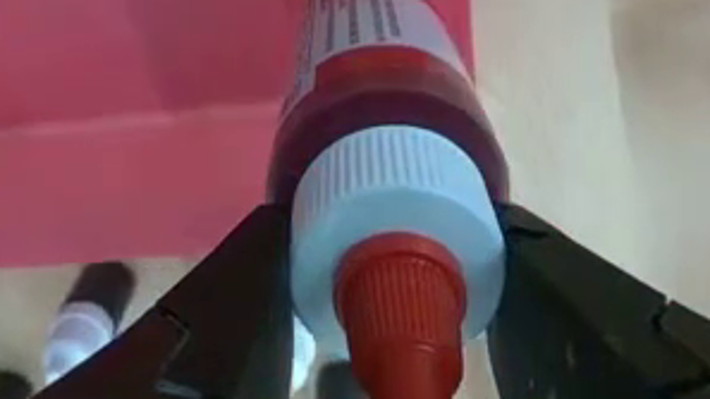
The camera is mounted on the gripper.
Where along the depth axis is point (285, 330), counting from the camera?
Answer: about 8.9 centimeters
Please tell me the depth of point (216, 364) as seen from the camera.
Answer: about 6.6 centimeters
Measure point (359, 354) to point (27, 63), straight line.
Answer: about 17.8 centimeters
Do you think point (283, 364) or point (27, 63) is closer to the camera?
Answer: point (283, 364)
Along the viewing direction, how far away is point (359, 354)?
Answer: about 8.7 centimeters
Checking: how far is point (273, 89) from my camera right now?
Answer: about 22.7 centimeters
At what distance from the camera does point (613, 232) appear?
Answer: about 24.9 centimeters
